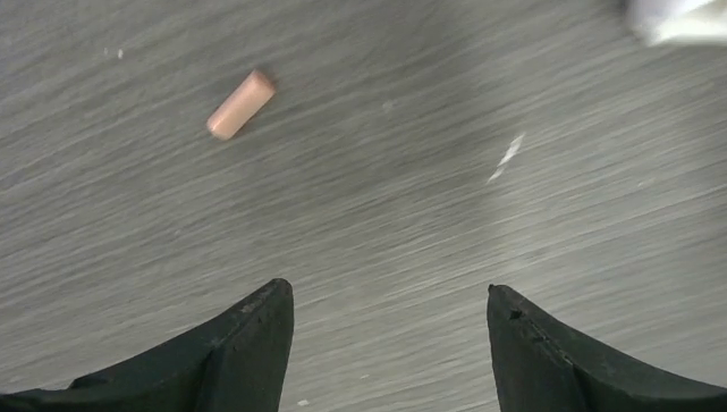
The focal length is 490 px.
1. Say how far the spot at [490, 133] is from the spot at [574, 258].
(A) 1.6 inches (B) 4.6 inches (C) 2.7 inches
(C) 2.7 inches
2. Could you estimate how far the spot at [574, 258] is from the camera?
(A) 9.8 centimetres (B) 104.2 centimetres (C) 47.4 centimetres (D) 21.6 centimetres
(D) 21.6 centimetres
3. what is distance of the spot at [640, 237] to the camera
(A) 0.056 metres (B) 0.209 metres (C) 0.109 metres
(B) 0.209 metres
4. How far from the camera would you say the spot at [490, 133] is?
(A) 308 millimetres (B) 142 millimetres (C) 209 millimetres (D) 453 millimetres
(C) 209 millimetres
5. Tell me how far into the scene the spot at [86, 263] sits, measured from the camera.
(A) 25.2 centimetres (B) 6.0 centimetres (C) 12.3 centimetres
(A) 25.2 centimetres
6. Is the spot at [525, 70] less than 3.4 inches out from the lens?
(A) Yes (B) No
(B) No
